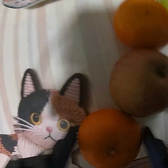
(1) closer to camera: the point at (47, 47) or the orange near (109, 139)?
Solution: orange near (109, 139)
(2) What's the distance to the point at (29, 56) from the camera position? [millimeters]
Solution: 136
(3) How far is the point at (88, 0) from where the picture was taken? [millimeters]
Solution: 130
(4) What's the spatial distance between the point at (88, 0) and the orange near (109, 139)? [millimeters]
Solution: 164
